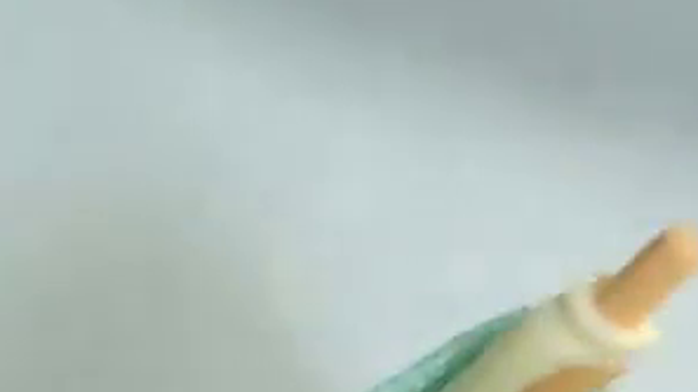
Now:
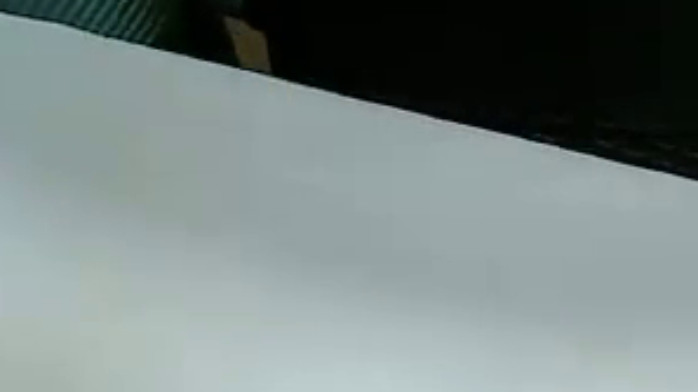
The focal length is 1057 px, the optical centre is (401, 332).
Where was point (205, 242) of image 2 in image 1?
[393, 27]
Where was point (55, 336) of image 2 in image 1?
[229, 109]
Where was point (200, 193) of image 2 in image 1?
out of view
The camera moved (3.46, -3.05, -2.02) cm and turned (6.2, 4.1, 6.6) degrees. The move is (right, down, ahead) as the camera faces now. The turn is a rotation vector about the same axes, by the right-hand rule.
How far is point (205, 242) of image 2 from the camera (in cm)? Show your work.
In image 1: (393, 27)
Lens distortion: small
Corrected for the turn = (393, 27) rotated by (-6.2, -4.1, -6.6) degrees = (291, 154)
Shift in y = 154 − 242 = -88 px
Pixels from centre = 154 − 332 = -178 px
Depth = (focal length × move down − pixels from centre × move ahead) / shift = (1057 × (-3.05) − (-178) × (-2.02)) / (-88) = (-3223.85 − 359.56) / (-88) = -3583.41 / (-88) = 40.7 cm
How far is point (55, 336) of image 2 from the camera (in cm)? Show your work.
In image 1: (229, 109)
Lens distortion: small
Corrected for the turn = (229, 109) rotated by (-6.2, -4.1, -6.6) degrees = (136, 249)
Shift in y = 249 − 336 = -87 px
Pixels from centre = 249 − 332 = -83 px
Depth = (focal length × move down − pixels from centre × move ahead) / shift = (1057 × (-3.05) − (-83) × (-2.02)) / (-87) = (-3223.85 − 167.66) / (-87) = -3391.51 / (-87) = 39.0 cm
